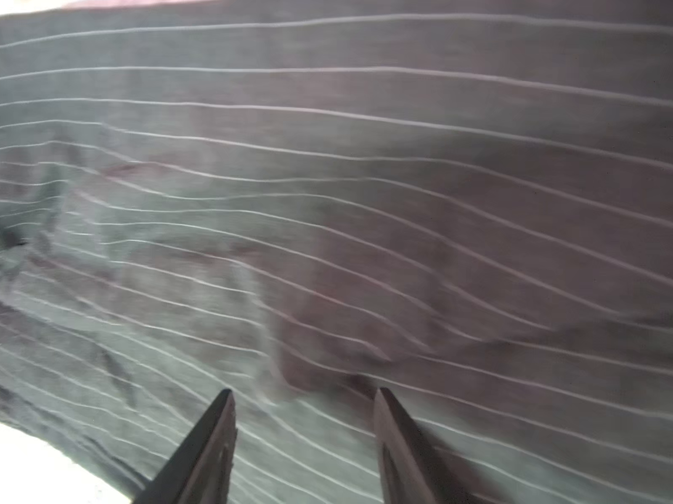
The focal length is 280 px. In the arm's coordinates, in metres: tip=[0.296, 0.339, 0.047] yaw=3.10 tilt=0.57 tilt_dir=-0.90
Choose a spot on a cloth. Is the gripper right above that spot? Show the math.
Cloth: at (272, 200)
Going straight down, the gripper lands at: (326, 370)
Offset right in the image ≈ -0.019 m
Offset up in the image ≈ 0.066 m
Image right, in the arm's axes = (cos(yaw), sin(yaw)) = (cos(3.10), sin(3.10)) = (-0.999, 0.042)
Image up, in the arm's axes = (-sin(yaw), cos(yaw)) = (-0.042, -0.999)
Move = offset right × image right + offset up × image up = -0.019 × (-0.999, 0.042) + 0.066 × (-0.042, -0.999) = (0.016, -0.067) m
Target = tip + move = (0.296, 0.339) + (0.016, -0.067) = (0.312, 0.272) m
Length of the move = √(0.016² + (-0.067)²) = 0.069 m
Lined up (within 0.02 m)? 0.069 ≥ 0.02, so no
